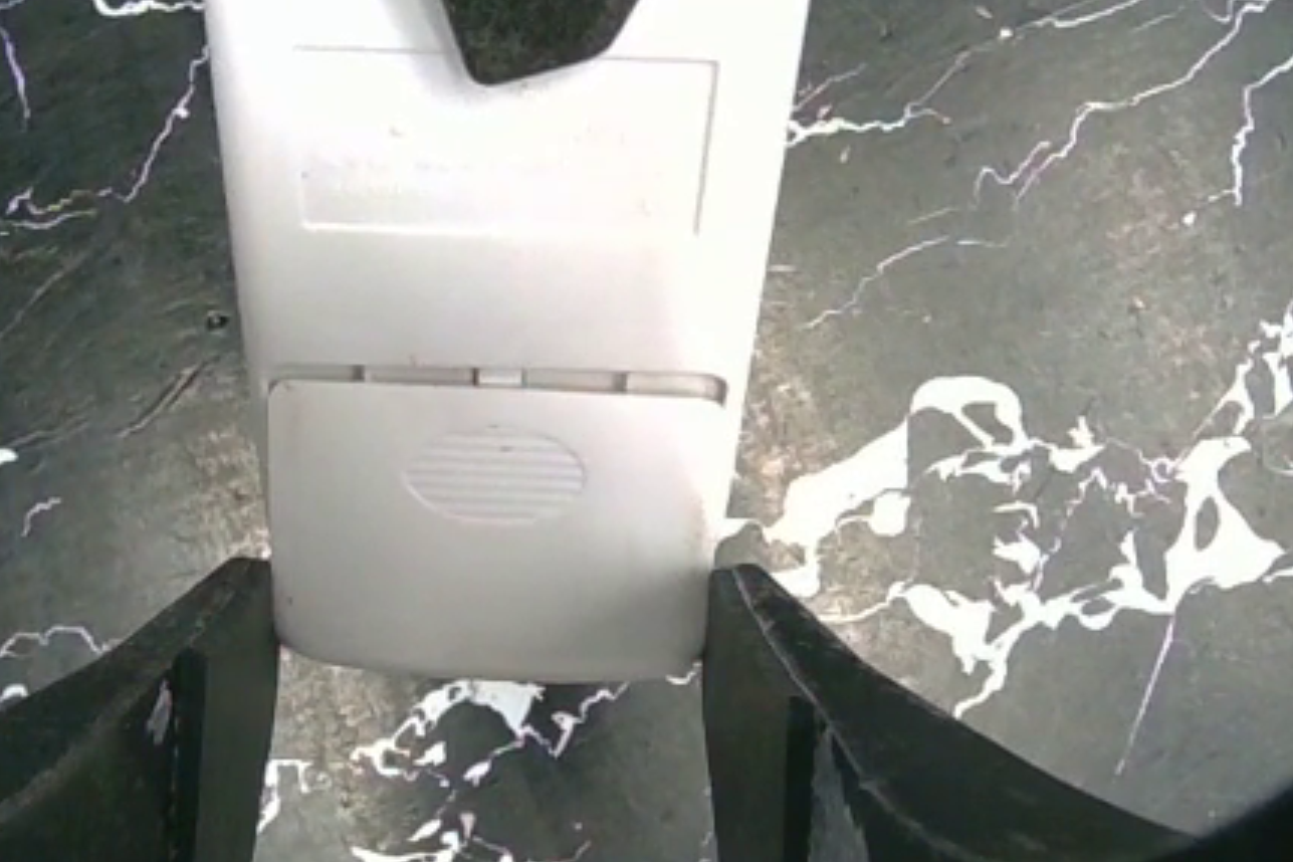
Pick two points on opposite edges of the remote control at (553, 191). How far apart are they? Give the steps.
Physical size: about 5.1 cm
Opposite edges: (227, 191), (779, 191)
Size in the image = 779 - 227 = 552 px
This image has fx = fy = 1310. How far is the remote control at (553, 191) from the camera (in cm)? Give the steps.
Distance from the camera = focal length * physical size / size in the image = 1310 * 5.1 / 552 = 12.1 cm
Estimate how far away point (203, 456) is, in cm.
23.5
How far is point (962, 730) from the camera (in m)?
0.092
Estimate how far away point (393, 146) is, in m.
0.117
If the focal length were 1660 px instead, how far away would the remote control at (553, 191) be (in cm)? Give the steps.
Distance from the camera = focal length * physical size / size in the image = 1660 * 5.1 / 552 = 15.3 cm
